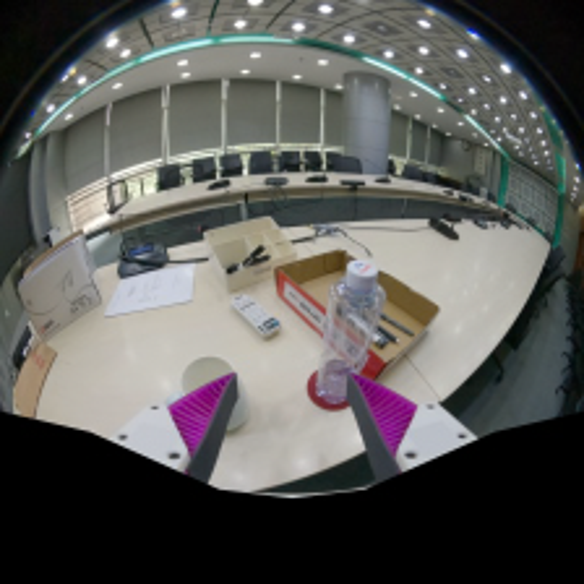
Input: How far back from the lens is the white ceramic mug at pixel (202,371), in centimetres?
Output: 27.5
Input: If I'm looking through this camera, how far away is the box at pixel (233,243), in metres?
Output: 0.626
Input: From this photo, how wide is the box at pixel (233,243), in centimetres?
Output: 21.7
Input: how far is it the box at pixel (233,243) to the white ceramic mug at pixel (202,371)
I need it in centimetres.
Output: 42.9
